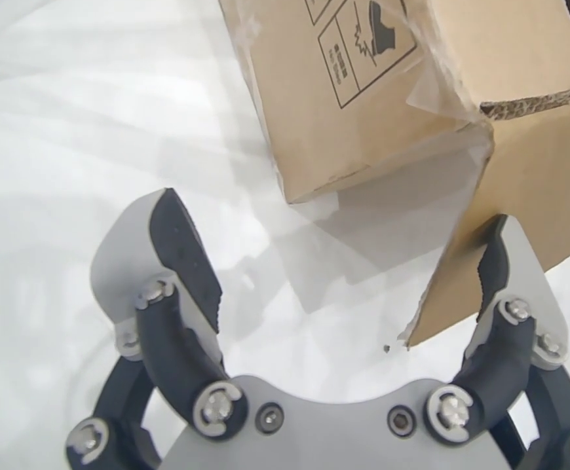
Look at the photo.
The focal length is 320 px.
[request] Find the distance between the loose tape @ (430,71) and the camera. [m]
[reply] 0.082
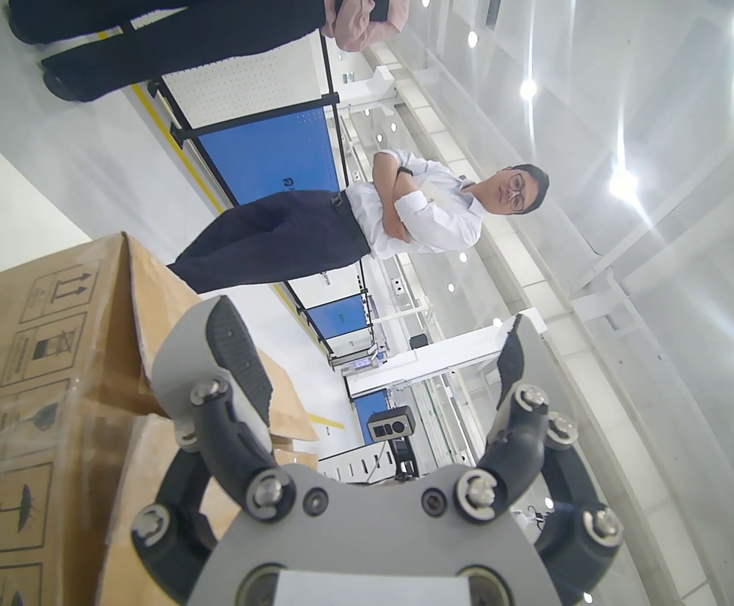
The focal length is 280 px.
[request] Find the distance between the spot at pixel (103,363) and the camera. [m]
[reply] 0.140
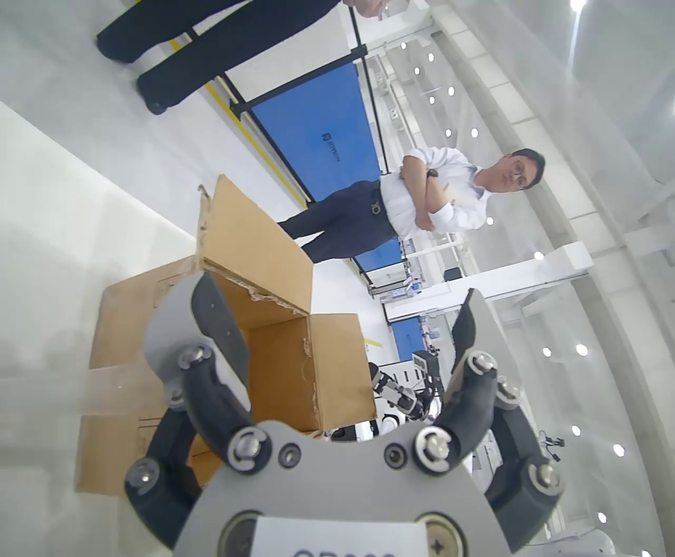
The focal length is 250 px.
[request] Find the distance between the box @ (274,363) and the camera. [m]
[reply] 0.545
